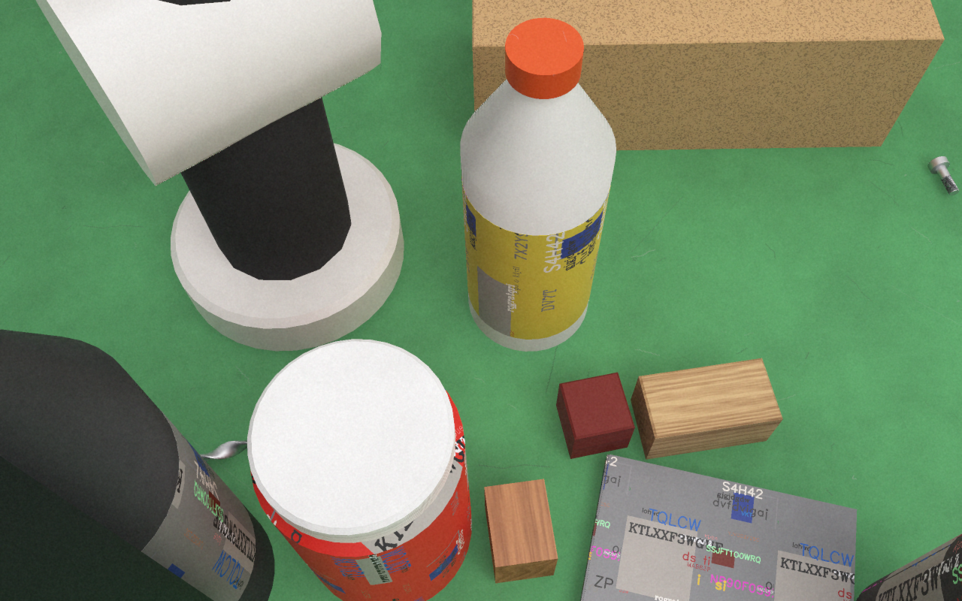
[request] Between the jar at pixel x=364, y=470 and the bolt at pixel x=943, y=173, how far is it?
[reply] About 414 millimetres
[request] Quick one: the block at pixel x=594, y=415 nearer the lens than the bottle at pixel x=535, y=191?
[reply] No
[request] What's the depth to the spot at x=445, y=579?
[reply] About 410 millimetres
